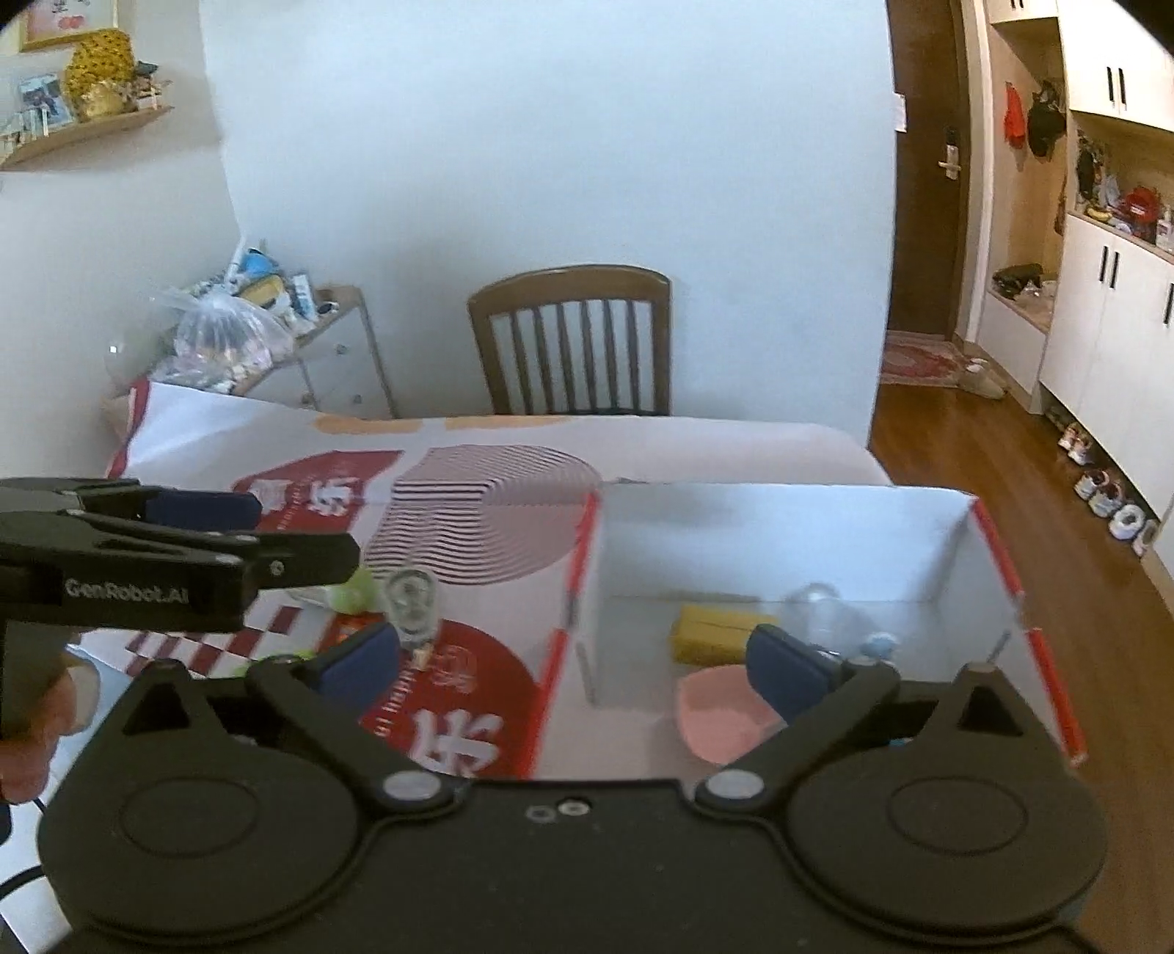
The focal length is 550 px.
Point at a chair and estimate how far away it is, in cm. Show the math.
Position in the image: (577, 340)
Edge pixels: (475, 340), (671, 340)
Span in pixels = 671 - 475 = 196 px
Real span ≈ 44.4 cm
Depth = focal length · real span / span in pixels = 550 · 44.4 / 196 = 124.6 cm
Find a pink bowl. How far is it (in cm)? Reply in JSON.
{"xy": [723, 716], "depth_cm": 32.2}
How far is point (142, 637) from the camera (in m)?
0.43
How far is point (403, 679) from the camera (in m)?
0.38
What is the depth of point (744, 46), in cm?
77.8
